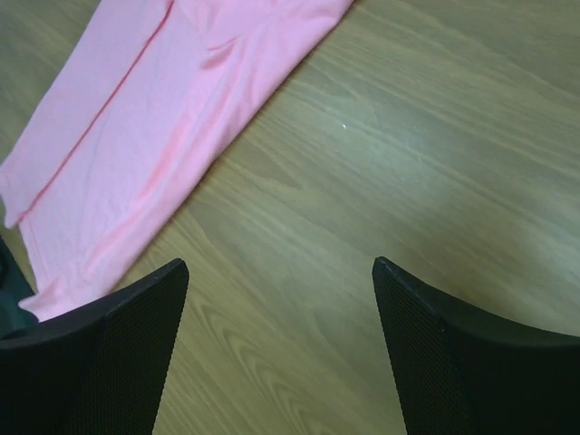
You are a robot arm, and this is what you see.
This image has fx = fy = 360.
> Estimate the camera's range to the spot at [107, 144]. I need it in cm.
Roughly 38.8 cm from the viewpoint.
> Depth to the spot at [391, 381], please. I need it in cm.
22.6 cm or so.
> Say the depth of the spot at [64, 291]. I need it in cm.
Close to 41.9 cm.
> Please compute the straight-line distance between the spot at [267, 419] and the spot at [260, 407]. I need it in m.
Straight line: 0.010 m.
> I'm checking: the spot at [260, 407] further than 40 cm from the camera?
no
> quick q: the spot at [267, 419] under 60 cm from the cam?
yes
